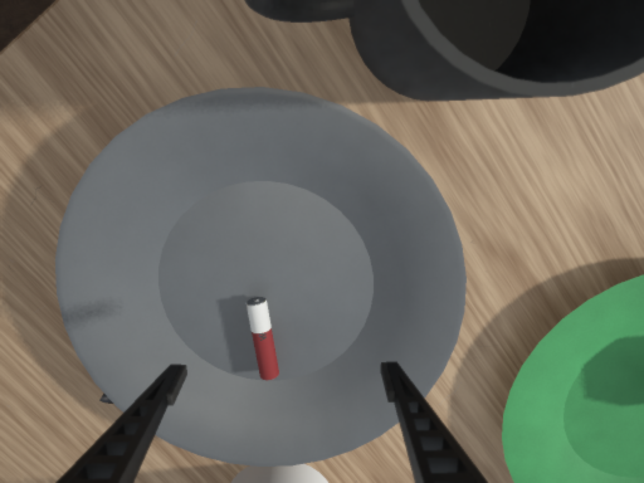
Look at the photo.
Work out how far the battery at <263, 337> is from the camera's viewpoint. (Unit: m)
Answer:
0.226 metres.
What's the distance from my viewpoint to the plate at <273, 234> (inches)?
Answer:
8.7 inches.
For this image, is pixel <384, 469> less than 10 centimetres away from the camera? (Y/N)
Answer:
N.
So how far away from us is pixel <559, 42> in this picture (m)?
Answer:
0.154 metres.
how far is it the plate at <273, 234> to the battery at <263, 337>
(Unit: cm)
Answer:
5.3 centimetres.
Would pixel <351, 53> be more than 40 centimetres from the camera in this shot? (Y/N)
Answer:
N.
